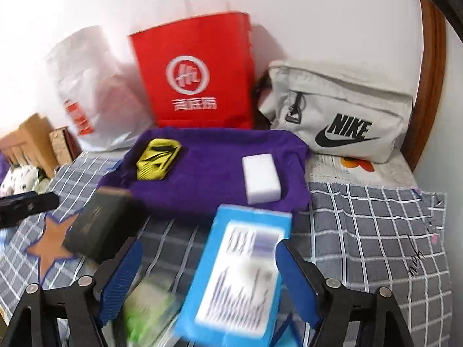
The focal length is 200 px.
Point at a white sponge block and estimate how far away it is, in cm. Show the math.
Location: (262, 179)
Endpoints: (244, 181), (278, 176)
Span in pixels = sqrt((278 - 244)**2 + (181 - 176)**2) = 34 px
Real span ~ 5.2 cm
Distance = focal length * real span / span in pixels = 200 * 5.2 / 34 = 30.6 cm
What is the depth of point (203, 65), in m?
0.33
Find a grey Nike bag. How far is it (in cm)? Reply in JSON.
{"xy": [339, 115], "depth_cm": 29.5}
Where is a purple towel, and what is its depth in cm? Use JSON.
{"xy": [214, 174], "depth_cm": 36.3}
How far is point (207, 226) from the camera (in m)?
0.29
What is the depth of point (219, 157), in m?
0.39
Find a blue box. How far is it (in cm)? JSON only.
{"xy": [240, 279], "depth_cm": 17.6}
